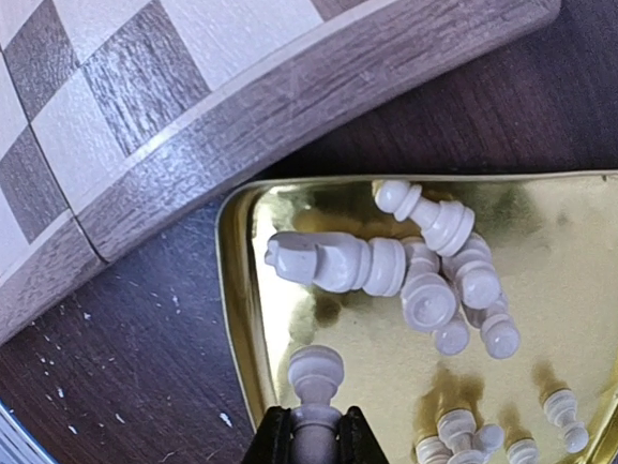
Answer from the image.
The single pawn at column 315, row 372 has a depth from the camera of 9.9 cm.
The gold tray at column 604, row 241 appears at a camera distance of 10.2 cm.
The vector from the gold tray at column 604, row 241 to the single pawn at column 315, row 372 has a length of 11.2 cm.
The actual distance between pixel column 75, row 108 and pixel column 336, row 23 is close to 7.3 cm.
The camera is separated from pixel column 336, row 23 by 6.9 cm.
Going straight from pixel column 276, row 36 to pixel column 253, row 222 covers 5.8 cm.
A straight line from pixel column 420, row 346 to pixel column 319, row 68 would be 9.8 cm long.
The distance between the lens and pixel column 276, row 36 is 7.2 cm.
